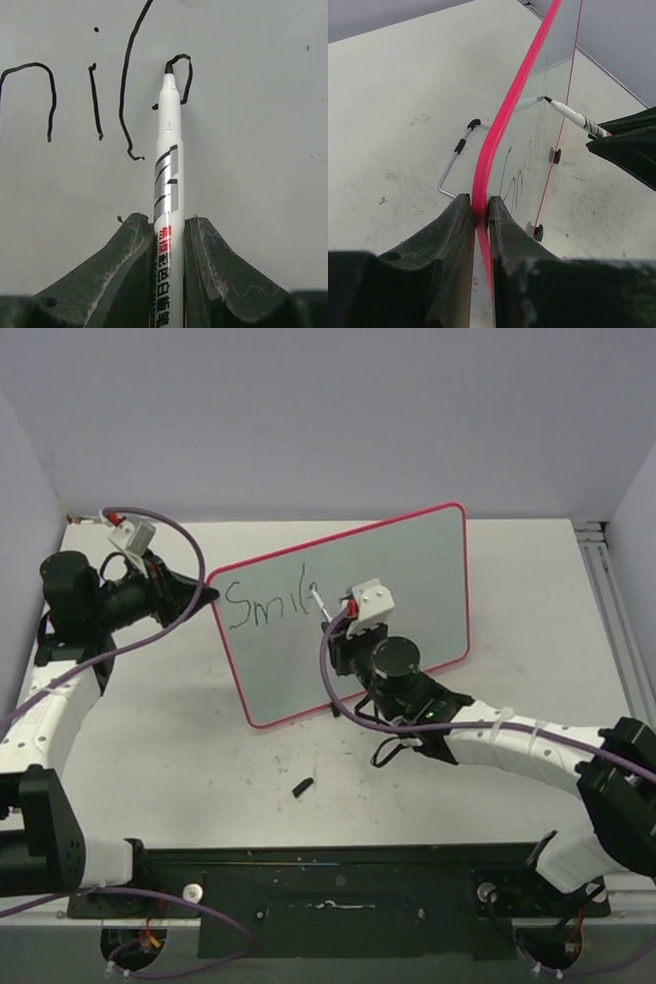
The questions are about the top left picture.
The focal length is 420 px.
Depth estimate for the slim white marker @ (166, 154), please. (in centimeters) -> 13.9
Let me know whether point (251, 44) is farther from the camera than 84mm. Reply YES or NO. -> YES.
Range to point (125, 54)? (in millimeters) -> 166
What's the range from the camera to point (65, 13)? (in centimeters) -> 16.2
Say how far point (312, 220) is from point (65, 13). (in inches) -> 5.4
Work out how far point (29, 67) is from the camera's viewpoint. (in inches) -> 6.9
